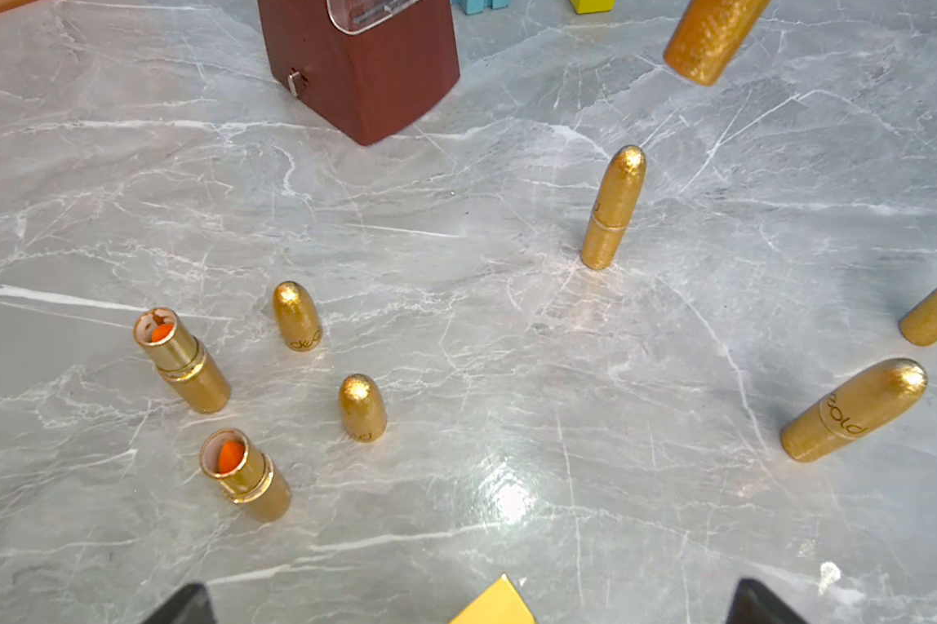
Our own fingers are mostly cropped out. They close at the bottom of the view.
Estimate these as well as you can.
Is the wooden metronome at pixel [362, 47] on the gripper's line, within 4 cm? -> No
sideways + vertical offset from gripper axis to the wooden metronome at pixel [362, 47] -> Left: 6.1 cm, then up: 6.6 cm
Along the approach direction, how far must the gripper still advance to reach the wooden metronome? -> About 26.7 cm
